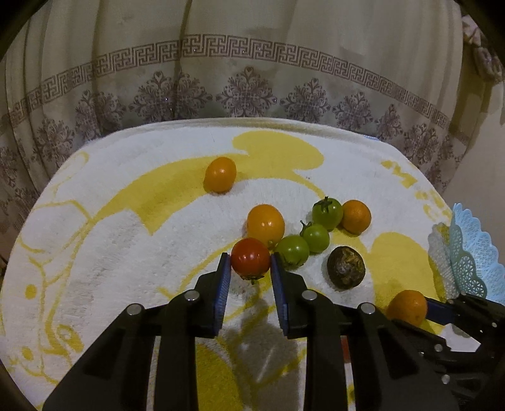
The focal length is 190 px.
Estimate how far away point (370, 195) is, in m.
0.252
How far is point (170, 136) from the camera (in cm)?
29.7
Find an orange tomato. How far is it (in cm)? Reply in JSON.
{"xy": [265, 225], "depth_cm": 16.4}
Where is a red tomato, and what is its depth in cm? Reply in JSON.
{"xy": [250, 260], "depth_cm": 11.5}
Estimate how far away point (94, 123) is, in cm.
32.2
